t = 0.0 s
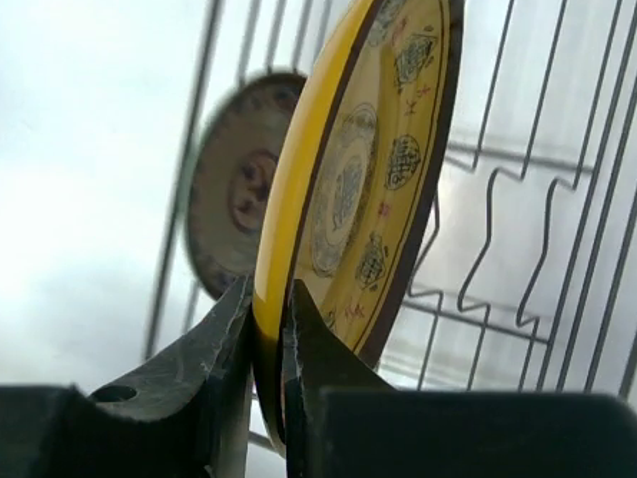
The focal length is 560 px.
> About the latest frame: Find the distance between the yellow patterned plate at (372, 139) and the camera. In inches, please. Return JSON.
{"value_in": 7.8}
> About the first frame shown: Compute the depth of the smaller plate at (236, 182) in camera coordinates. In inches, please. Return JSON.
{"value_in": 13.2}
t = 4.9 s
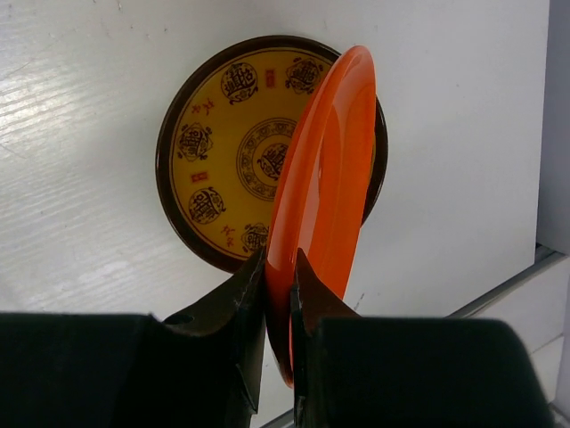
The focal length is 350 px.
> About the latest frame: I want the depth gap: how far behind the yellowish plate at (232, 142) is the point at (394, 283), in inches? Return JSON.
{"value_in": 4.0}
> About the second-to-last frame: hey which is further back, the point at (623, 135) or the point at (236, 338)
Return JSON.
{"value": "point at (623, 135)"}
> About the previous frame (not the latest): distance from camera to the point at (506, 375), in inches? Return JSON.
{"value_in": 15.1}
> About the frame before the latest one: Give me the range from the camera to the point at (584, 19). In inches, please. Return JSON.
{"value_in": 14.1}
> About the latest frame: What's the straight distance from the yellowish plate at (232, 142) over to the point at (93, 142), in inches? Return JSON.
{"value_in": 2.9}
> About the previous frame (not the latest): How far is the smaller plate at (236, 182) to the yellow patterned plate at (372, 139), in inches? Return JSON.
{"value_in": 6.0}
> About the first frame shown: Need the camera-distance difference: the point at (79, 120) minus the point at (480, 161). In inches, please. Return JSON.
{"value_in": 3.7}
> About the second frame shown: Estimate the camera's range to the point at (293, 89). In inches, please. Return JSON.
{"value_in": 8.4}
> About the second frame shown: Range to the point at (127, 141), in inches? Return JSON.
{"value_in": 7.6}
